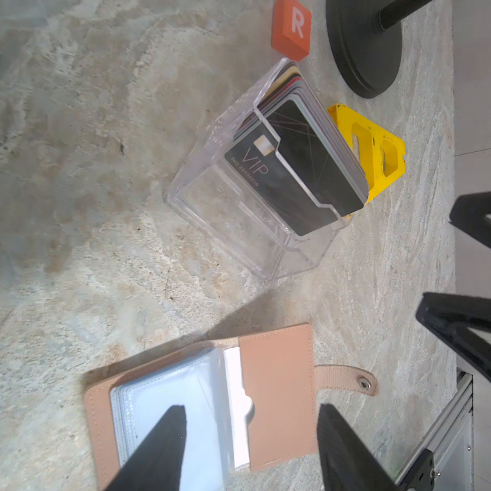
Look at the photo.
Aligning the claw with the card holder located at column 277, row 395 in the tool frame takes 21 mm to the right and 100 mm down.
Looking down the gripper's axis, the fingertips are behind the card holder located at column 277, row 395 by 87 mm.
